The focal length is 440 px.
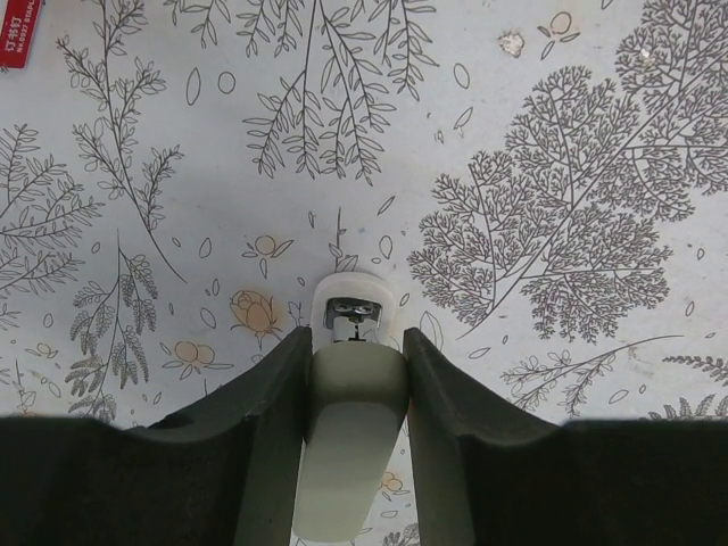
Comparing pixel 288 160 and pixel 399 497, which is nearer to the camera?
pixel 288 160

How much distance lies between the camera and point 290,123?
0.14m

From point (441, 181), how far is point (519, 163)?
25 millimetres

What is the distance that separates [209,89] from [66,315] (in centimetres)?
11.7

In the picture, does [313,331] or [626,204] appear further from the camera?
[313,331]

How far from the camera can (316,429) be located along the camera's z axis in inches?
4.83

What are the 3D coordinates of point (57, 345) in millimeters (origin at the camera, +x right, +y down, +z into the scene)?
(-136, 29, 193)

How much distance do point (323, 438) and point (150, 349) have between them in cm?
10.3

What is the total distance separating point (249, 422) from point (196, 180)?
10.7 centimetres

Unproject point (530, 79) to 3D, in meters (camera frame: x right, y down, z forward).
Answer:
(0.048, -0.059, 0.129)

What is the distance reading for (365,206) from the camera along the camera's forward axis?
0.497 feet

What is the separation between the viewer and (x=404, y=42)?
0.13 meters

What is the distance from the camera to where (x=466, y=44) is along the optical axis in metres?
0.13

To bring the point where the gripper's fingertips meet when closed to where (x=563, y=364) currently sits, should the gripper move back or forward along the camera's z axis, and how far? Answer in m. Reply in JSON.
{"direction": "forward", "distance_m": 0.022}

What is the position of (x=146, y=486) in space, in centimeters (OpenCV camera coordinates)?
(-2.2, 2.1, 4.4)

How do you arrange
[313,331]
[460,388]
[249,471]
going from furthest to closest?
[313,331] > [460,388] > [249,471]

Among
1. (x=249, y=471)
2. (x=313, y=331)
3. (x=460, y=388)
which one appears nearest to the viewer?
(x=249, y=471)

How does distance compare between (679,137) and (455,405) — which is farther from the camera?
(679,137)

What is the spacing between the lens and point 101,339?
0.19m

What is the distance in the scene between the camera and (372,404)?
11.6 centimetres

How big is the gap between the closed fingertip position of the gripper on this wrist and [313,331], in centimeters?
2.8

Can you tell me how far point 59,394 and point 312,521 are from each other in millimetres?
139

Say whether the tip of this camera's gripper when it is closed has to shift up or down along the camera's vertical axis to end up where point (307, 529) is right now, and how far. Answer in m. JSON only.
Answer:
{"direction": "down", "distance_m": 0.072}

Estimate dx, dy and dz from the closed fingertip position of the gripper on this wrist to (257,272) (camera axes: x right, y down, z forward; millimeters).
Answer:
(-37, -21, 18)

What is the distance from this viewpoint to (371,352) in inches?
4.72

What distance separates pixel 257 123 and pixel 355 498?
0.13m

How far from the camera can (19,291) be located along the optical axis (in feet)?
0.60
